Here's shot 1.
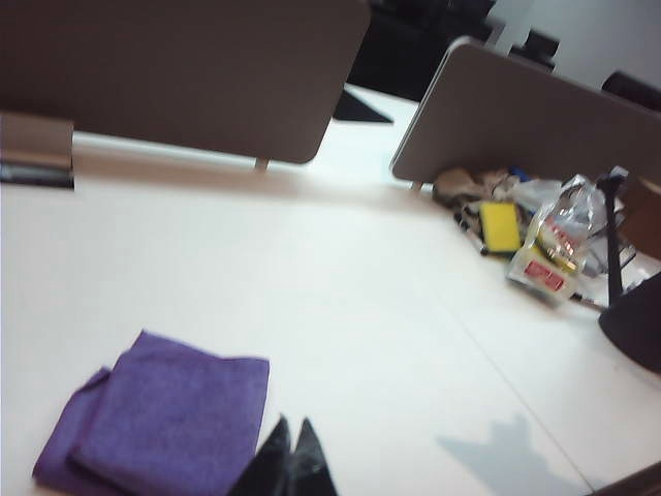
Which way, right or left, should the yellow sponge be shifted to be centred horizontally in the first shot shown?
Left.
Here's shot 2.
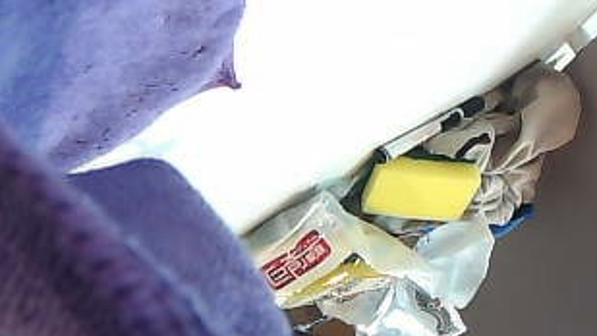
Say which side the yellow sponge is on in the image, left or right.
Right.
